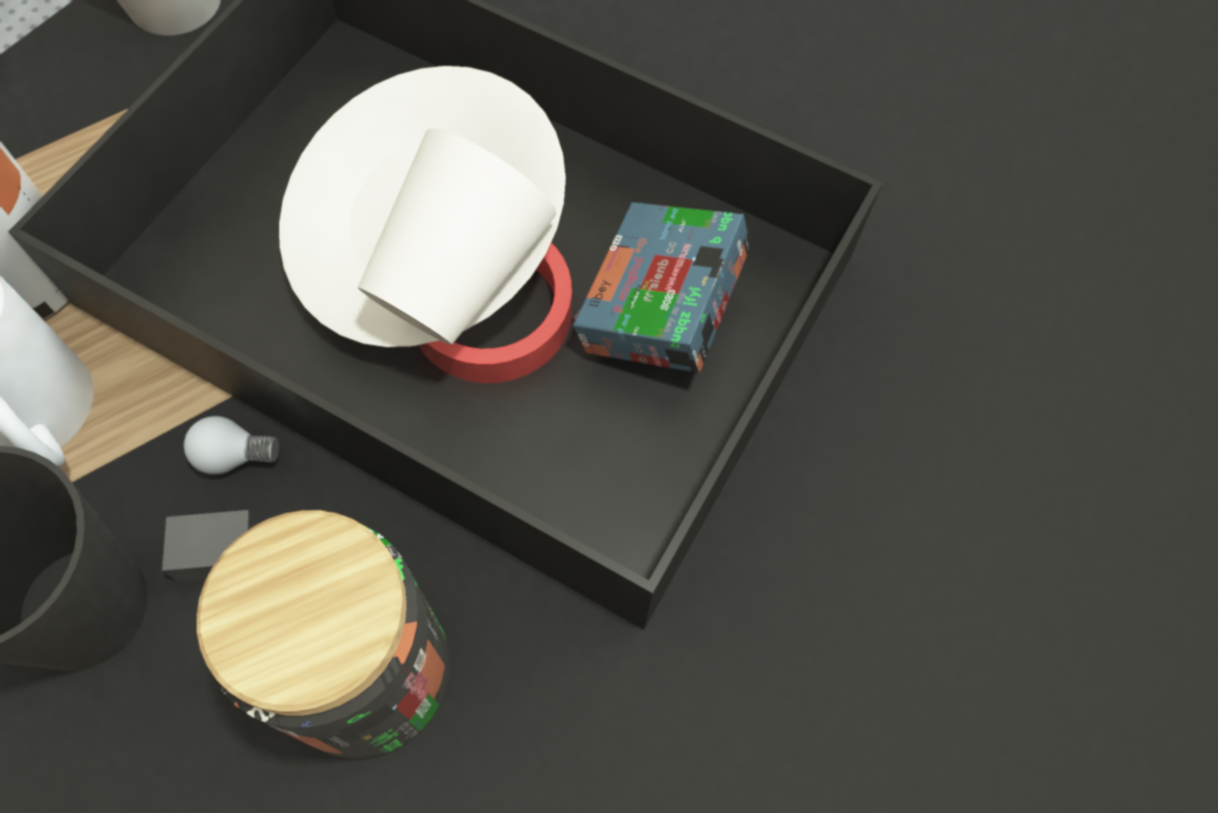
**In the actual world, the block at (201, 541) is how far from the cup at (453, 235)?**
Approx. 203 mm

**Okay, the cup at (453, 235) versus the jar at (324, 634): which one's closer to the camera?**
The jar

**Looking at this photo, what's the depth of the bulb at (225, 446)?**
Approx. 542 mm

